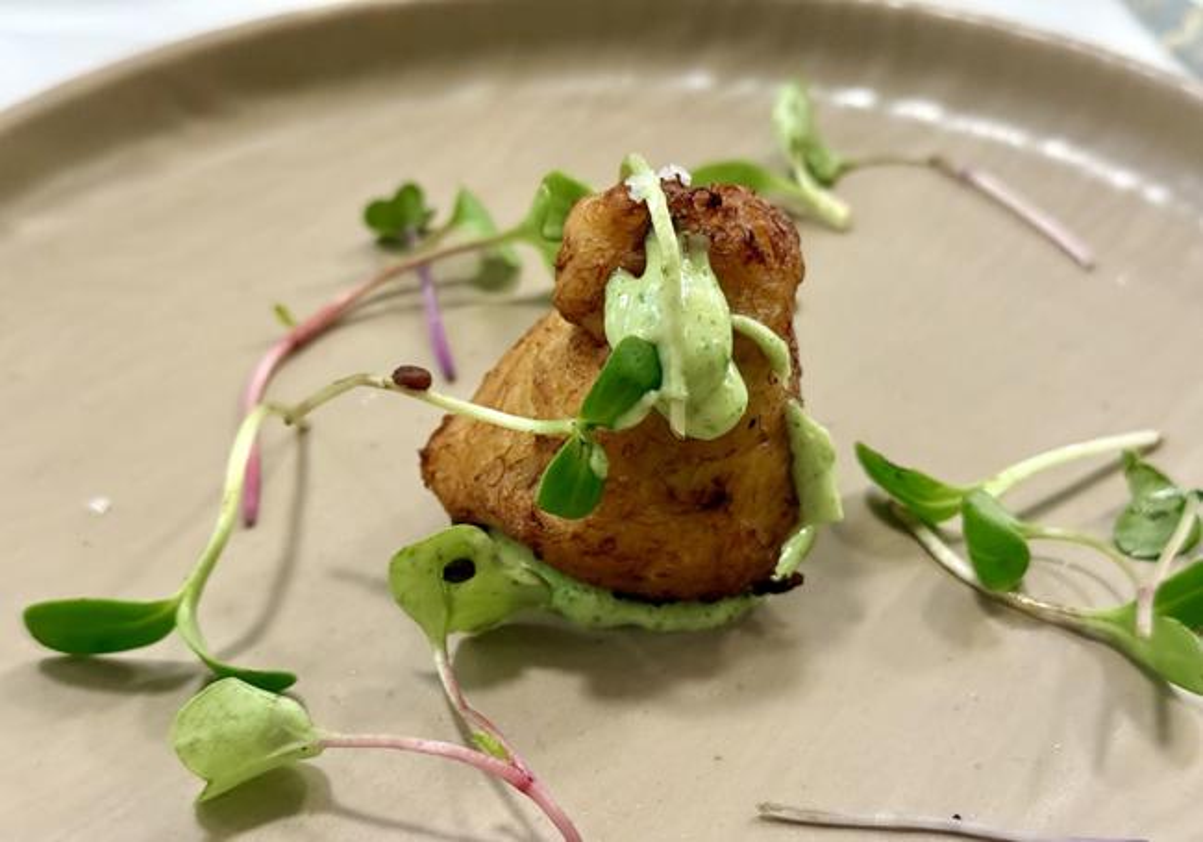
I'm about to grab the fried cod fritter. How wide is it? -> 42 mm.
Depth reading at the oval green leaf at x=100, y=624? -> 212 mm.
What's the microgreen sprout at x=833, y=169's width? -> 11 mm.
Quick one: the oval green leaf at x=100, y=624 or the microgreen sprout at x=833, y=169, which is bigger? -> The microgreen sprout.
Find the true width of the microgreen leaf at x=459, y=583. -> 13 mm.
